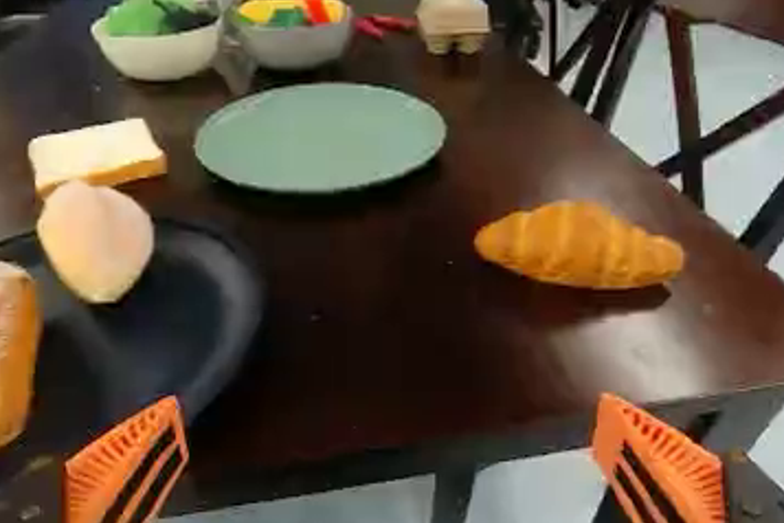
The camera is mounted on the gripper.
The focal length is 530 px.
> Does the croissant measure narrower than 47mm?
no
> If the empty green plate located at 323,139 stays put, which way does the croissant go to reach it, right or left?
left
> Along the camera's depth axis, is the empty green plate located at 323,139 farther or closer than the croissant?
farther
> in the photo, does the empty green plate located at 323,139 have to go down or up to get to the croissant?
down
